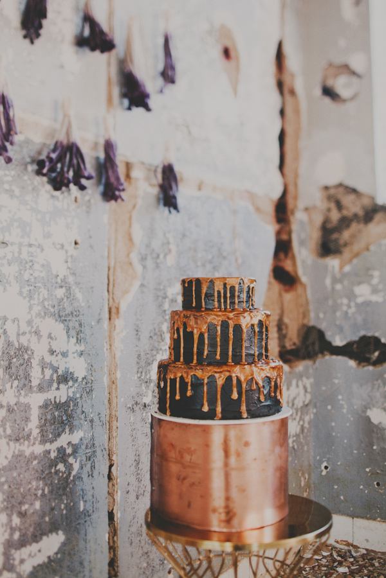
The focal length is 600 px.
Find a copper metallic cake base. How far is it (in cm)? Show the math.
Pixel: (220, 471)
Edges: (150, 468), (287, 473)
Apparent size = √((287 − 150)² + (473 − 468)²) = 137 px
Physical size ≈ 27.9 cm
Depth = focal length × physical size ÷ apparent size = 600 × 27.9 ÷ 137 = 122.2 cm
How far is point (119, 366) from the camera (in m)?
1.596
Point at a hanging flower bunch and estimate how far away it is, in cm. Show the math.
Pixel: (65, 157)
Edges: (60, 190), (67, 99)
Apparent size = √((67 − 60)² + (190 − 99)²) = 91 px
Physical size ≈ 22.2 cm
Depth = focal length × physical size ÷ apparent size = 600 × 22.2 ÷ 91 = 146.4 cm
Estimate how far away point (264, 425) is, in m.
1.236
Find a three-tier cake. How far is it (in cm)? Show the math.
Pixel: (220, 414)
Edges: (220, 277), (220, 530)
Apparent size = 530 − 277 = 253 px
Physical size ≈ 53.4 cm
Depth = focal length × physical size ÷ apparent size = 600 × 53.4 ÷ 253 = 126.6 cm
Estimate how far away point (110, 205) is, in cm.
160.2
